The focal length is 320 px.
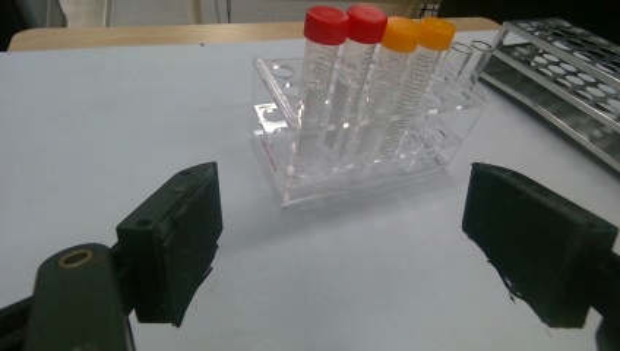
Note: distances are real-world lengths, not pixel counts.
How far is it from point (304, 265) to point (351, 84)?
0.370 feet

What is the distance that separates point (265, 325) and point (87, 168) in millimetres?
171

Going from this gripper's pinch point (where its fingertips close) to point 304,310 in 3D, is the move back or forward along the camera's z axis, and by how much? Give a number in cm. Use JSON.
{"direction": "forward", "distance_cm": 6.8}

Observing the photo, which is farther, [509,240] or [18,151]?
[18,151]

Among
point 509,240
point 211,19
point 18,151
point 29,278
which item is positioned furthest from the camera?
point 211,19

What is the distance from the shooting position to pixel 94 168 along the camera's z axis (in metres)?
0.228

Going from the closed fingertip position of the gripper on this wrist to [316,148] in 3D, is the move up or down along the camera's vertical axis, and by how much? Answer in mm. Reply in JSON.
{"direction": "up", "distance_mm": 21}

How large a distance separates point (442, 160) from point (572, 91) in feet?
0.578

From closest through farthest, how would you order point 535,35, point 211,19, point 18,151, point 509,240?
point 509,240
point 18,151
point 535,35
point 211,19

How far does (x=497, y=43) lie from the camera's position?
14.70 inches

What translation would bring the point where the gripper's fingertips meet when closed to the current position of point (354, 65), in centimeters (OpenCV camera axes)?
(1.4, -6.1, 5.8)

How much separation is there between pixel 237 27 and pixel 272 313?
42.1 centimetres

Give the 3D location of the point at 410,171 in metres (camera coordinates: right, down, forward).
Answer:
(0.085, -0.003, 0.269)

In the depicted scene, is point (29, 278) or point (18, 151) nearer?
point (29, 278)

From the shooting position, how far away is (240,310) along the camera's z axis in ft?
0.572

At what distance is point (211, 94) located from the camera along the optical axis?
1.015 feet

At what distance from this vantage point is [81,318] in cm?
4.6

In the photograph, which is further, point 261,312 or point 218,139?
point 218,139

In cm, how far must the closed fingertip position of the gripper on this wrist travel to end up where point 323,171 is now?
13.0

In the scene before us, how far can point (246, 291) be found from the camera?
18.2cm

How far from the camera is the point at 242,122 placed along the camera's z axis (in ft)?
0.945

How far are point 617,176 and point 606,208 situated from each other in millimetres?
63

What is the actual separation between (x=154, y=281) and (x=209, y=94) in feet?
0.887

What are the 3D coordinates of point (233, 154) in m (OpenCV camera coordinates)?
(-0.062, -0.017, 0.258)

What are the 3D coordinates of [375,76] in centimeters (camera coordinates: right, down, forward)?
(3.9, -5.9, 18.8)

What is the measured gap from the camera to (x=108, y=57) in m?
0.325

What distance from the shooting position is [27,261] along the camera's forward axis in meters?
0.176
